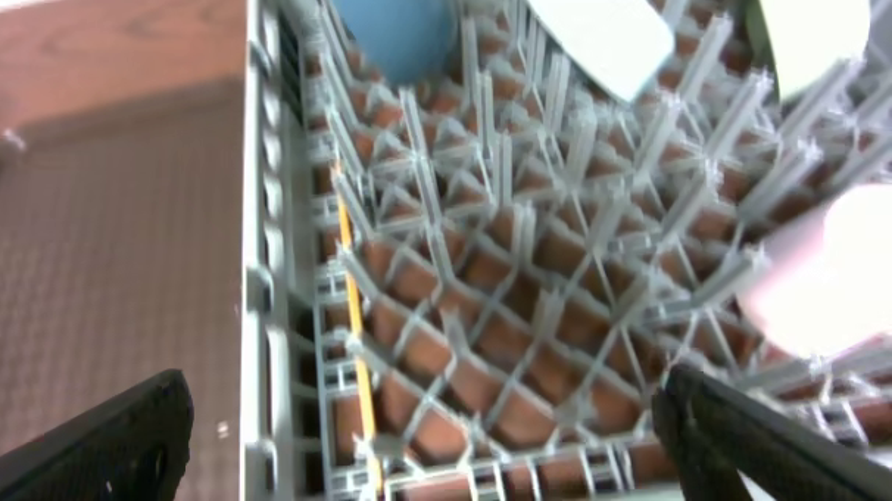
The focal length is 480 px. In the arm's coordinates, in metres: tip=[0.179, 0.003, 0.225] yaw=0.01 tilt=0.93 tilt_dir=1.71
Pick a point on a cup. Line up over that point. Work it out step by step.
Cup: pixel (833, 271)
Where the gripper would land: (479, 461)
Error right in the picture ≈ 0.185 m
Error up in the picture ≈ 0.081 m
Picture right, in the arm's axes = (cos(yaw), sin(yaw)) = (cos(0.01), sin(0.01)) = (1.000, 0.010)
Picture up, in the arm's axes = (-sin(yaw), cos(yaw)) = (-0.010, 1.000)
Move = error right × picture right + error up × picture up = 0.185 × (1.000, 0.010) + 0.081 × (-0.010, 1.000) = (0.184, 0.083) m
New position = tip + move = (0.179, 0.003) + (0.184, 0.083) = (0.363, 0.086) m
Distance to move = √(0.184² + 0.083²) = 0.202 m
Lined up to begin with (within 0.02 m)? 0.202 ≥ 0.02, so no
